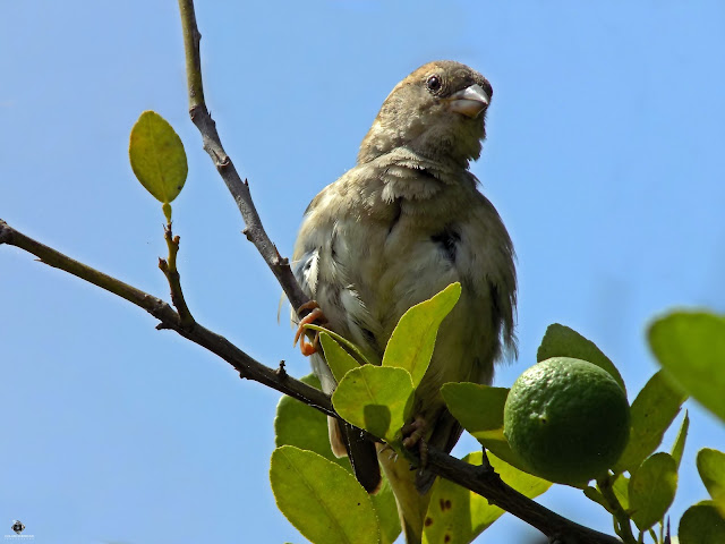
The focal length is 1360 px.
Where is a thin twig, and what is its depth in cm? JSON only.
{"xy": [175, 278], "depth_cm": 39.3}
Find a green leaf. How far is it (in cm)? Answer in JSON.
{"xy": [419, 333], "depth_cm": 37.8}
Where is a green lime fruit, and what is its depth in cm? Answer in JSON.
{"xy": [566, 419], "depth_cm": 34.3}
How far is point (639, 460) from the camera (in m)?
0.384
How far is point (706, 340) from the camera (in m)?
0.224
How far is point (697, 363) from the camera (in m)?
0.226
